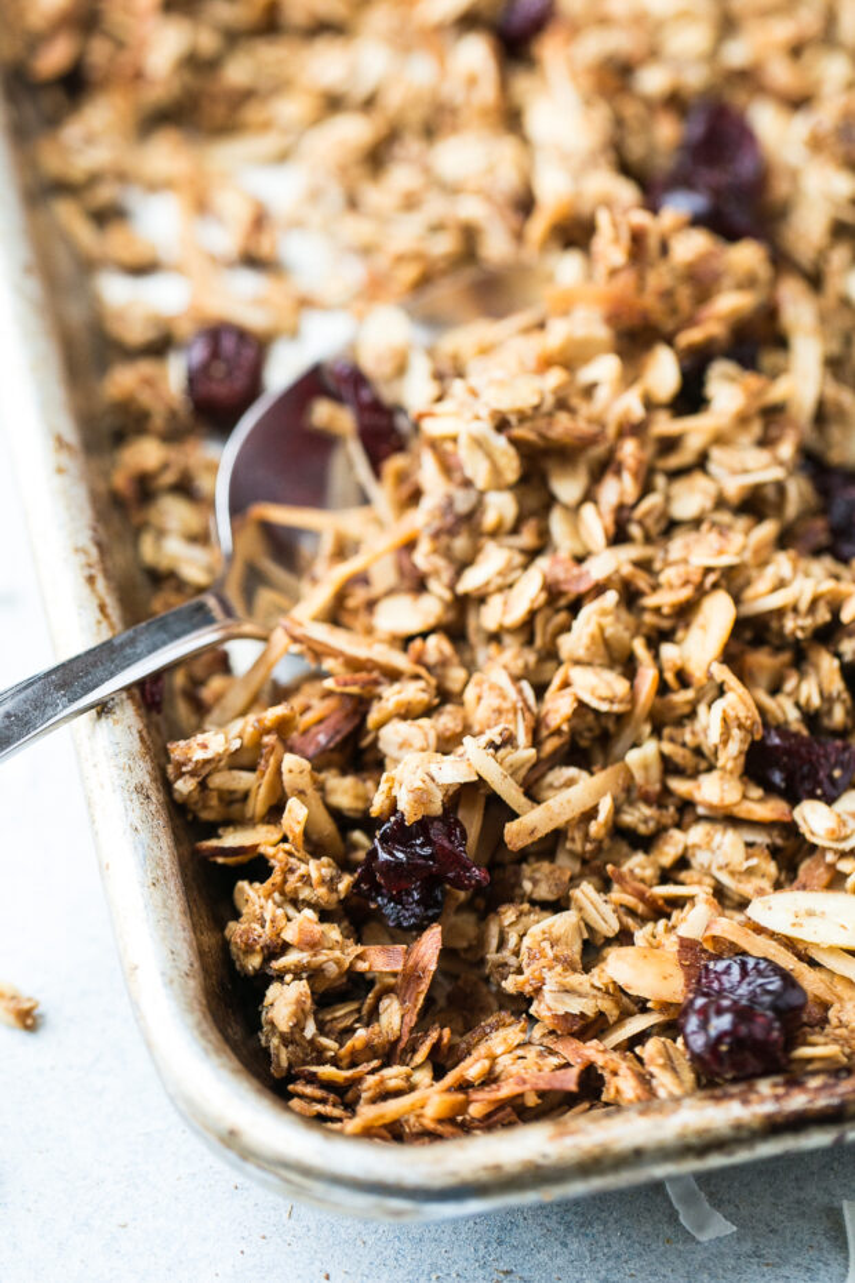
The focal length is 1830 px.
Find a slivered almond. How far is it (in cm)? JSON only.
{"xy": [708, 633], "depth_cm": 18.3}
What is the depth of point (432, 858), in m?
0.17
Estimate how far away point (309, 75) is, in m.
0.25
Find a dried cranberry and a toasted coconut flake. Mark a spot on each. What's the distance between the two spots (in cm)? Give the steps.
Dried cranberry: at (716, 173), depth ≈ 23.0 cm
Toasted coconut flake: at (350, 647), depth ≈ 18.6 cm
Offset across the image ≈ 7.4 cm
Depth offset = 23.0 − 18.6 = 4.4 cm
Straight-line distance = √(offset across the image² + depth offset²) = √(7.4² + 4.4²) = 8.6 cm
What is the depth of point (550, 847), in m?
0.18
